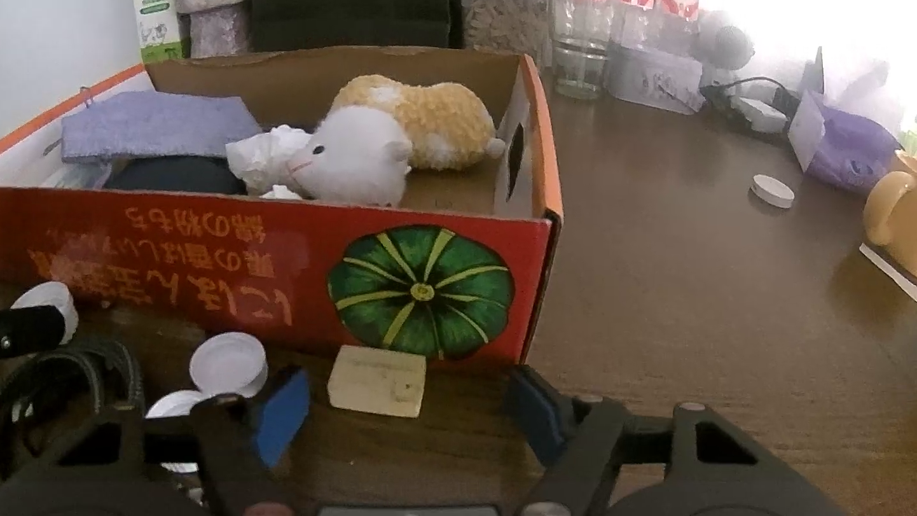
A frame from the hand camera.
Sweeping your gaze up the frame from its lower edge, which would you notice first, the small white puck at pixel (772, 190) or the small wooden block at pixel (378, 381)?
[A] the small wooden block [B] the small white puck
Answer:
[A] the small wooden block
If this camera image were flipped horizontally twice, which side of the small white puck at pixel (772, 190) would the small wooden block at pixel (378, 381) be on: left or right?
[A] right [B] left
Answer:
[B] left
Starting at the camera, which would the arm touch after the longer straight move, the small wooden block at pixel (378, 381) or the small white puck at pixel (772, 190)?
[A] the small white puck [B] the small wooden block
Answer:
[A] the small white puck
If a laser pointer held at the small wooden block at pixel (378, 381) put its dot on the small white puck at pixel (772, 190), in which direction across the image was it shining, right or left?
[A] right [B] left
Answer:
[A] right
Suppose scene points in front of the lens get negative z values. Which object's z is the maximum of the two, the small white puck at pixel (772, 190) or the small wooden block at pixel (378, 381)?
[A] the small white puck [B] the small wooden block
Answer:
[B] the small wooden block
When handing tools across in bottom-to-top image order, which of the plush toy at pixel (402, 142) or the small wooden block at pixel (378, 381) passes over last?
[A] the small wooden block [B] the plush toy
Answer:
[B] the plush toy
